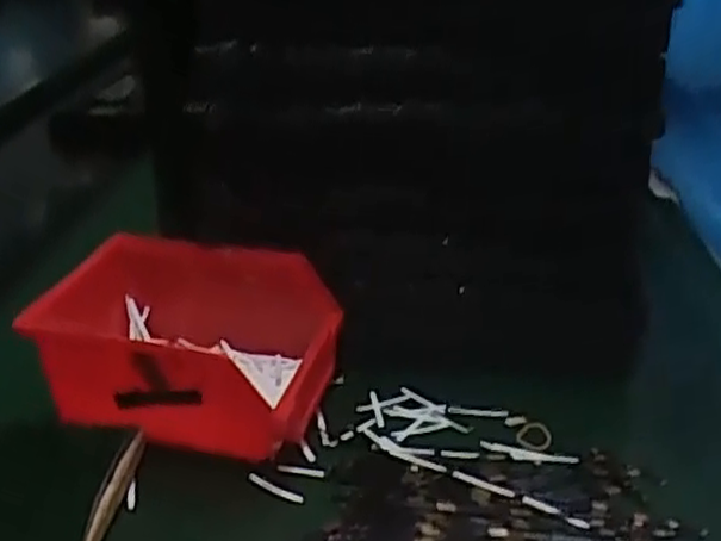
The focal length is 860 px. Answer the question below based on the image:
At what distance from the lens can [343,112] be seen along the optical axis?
456 millimetres

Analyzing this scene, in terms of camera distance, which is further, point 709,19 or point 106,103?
point 106,103

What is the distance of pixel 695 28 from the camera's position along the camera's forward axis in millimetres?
598

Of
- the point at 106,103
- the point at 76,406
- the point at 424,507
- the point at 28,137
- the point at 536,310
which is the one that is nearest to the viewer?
the point at 424,507

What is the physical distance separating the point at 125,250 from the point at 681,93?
0.387m

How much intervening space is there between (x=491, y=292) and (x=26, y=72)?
92.32 inches

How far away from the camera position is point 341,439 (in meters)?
0.453

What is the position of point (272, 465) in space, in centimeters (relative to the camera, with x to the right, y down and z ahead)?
(-4.4, 9.6, 42.7)

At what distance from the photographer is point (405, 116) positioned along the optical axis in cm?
45.2

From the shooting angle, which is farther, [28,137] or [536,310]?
[28,137]

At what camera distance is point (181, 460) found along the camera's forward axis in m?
0.445

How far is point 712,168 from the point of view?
68.6 cm

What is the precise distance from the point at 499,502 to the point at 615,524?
0.170 ft

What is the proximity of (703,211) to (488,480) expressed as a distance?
38.7cm

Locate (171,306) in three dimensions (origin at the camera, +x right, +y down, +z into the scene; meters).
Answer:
(-0.114, 0.022, 0.516)

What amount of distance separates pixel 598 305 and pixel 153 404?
24.9 cm

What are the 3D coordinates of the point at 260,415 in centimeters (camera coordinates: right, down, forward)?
(-4.8, 7.0, 41.7)

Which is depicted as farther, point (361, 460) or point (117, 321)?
point (117, 321)

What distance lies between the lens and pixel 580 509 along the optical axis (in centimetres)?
40.0

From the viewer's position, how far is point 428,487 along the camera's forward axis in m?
0.414

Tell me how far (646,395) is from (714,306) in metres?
0.068

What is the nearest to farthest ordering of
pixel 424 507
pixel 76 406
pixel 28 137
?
1. pixel 424 507
2. pixel 76 406
3. pixel 28 137

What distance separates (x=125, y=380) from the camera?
1.403ft
